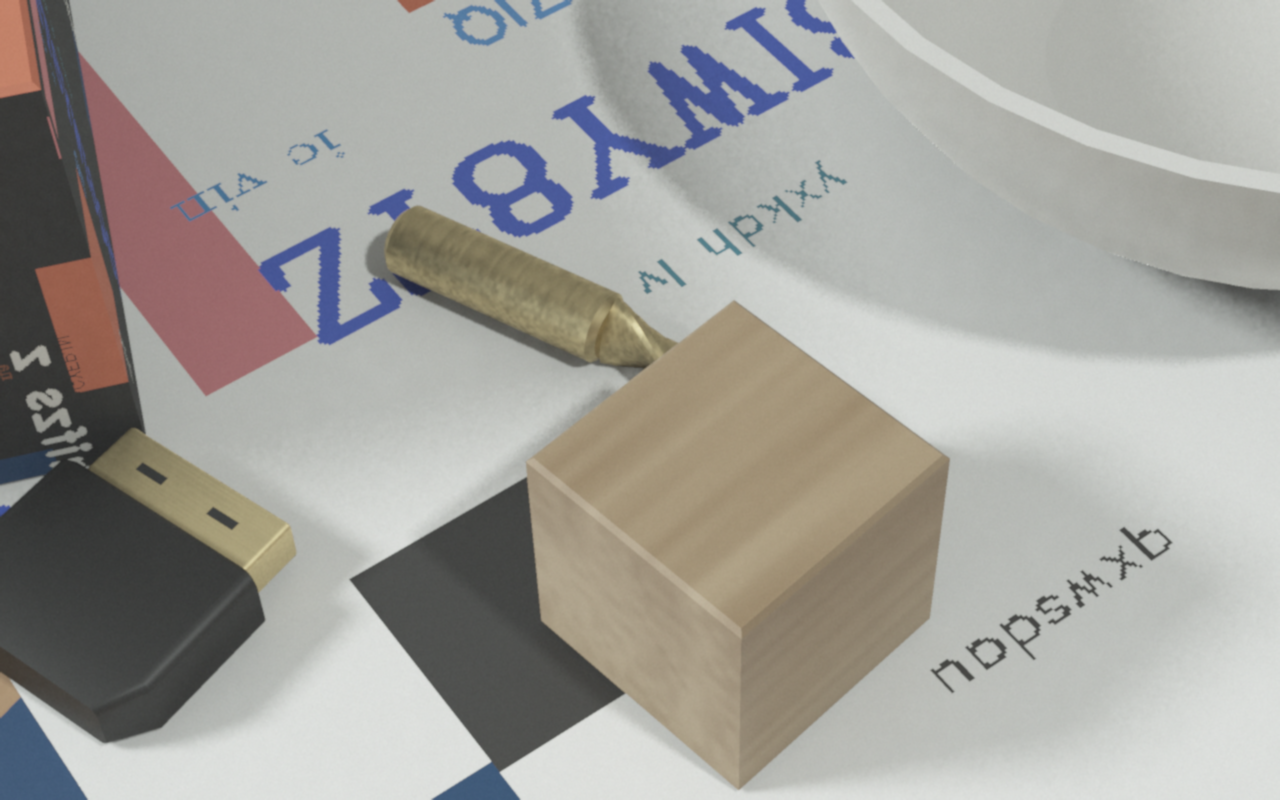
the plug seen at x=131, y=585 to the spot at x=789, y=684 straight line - 8 centimetres.
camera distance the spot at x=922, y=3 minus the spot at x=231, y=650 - 6 centimetres.
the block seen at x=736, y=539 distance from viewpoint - 27 centimetres.
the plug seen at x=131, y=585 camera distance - 30 centimetres.
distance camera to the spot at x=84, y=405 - 32 centimetres.
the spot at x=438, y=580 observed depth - 31 centimetres.
